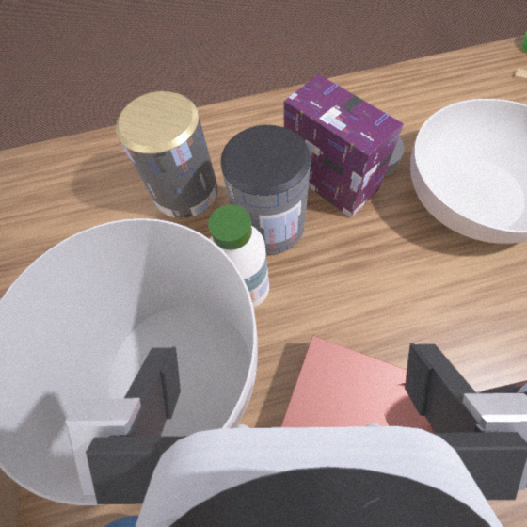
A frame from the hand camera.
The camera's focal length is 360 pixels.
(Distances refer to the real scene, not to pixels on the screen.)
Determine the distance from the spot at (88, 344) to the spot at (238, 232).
6.5 inches
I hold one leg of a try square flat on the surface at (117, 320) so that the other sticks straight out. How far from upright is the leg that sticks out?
83 degrees
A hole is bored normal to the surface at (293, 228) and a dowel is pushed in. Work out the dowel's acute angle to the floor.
0 degrees
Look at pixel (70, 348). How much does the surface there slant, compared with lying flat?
84 degrees
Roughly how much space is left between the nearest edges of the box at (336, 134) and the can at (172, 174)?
3.1 inches
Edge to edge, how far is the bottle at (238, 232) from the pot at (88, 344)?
0.2 inches
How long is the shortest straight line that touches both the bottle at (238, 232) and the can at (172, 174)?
3.1 inches
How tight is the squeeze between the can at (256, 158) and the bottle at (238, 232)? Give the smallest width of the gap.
0.6 inches
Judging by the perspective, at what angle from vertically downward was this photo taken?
26 degrees
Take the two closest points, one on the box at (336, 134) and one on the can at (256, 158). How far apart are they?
1.1 inches
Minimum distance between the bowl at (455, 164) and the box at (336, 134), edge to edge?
0.9 inches
